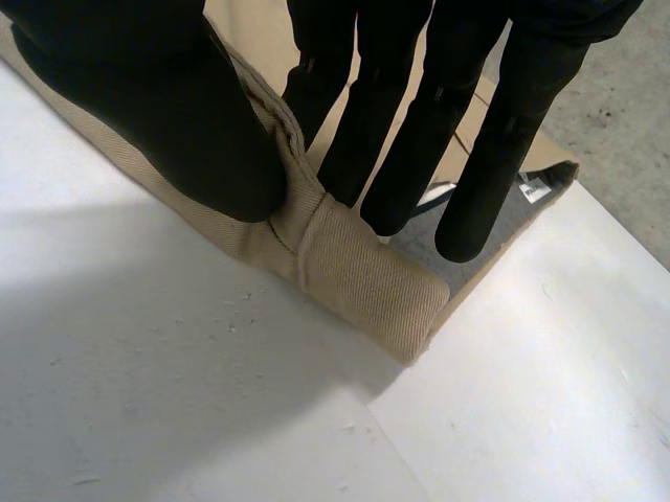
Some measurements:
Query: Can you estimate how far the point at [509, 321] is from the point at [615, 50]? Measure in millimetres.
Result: 493 millimetres.
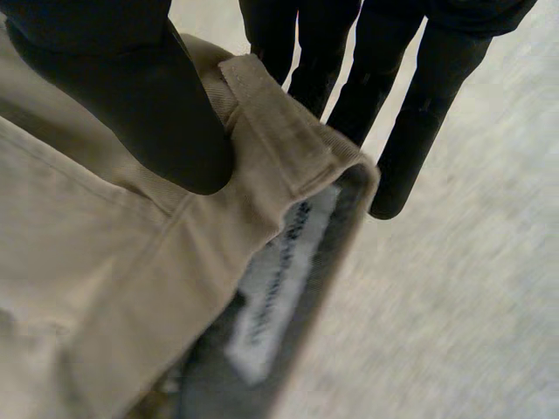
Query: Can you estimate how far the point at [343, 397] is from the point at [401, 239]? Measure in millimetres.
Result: 313 millimetres.
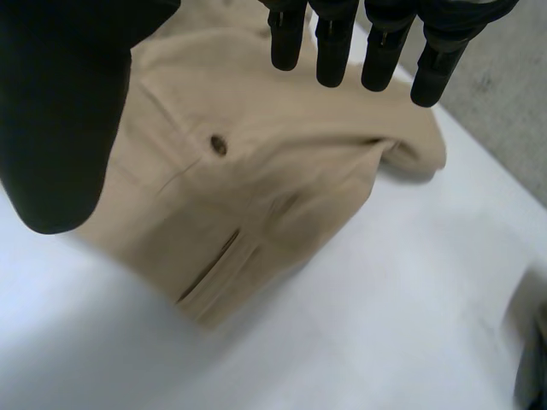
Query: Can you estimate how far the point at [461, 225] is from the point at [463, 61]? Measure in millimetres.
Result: 368 millimetres.
